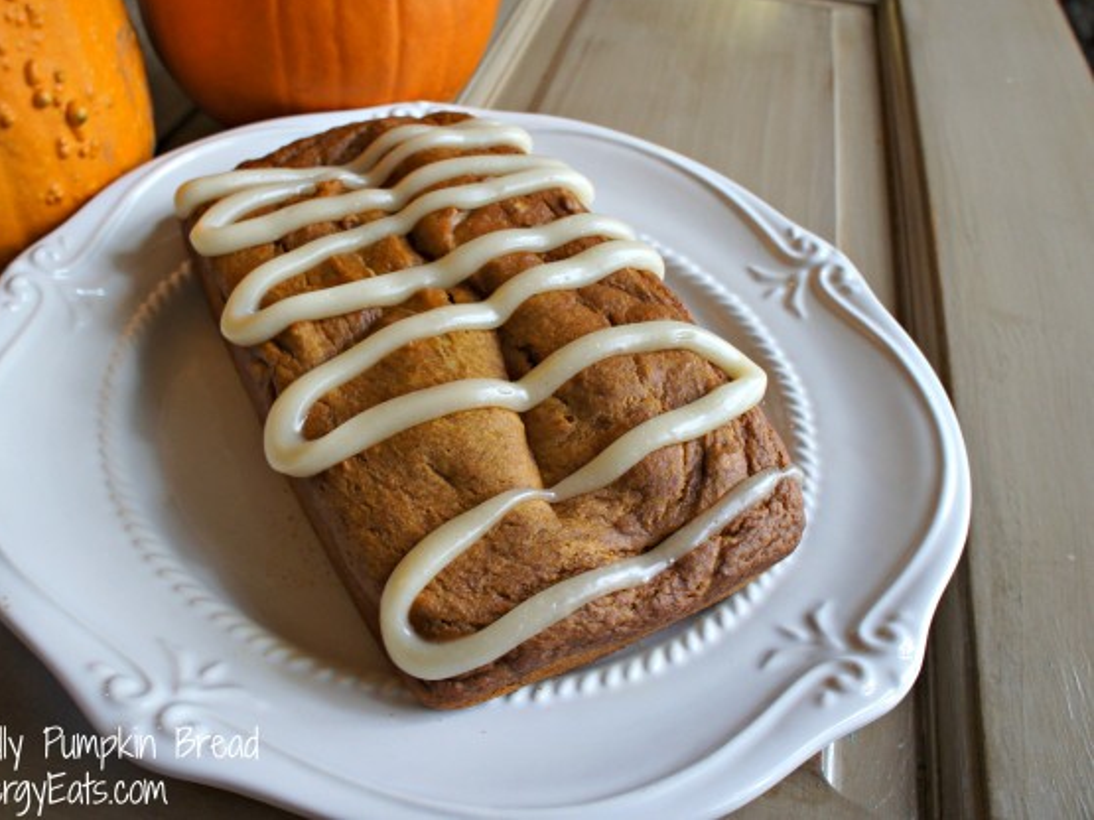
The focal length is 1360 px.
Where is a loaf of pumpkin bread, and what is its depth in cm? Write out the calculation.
Pixel: (505, 438)
Edge pixels: (245, 166), (700, 610)
Size in pixels = √((700 - 245)² + (610 - 166)²) = 636 px
True size ≈ 17.0 cm
Depth = focal length · true size / size in pixels = 1360 · 17.0 / 636 = 36.4 cm
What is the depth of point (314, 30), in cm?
49.8
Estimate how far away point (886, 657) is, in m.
0.349
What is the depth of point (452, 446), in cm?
36.1
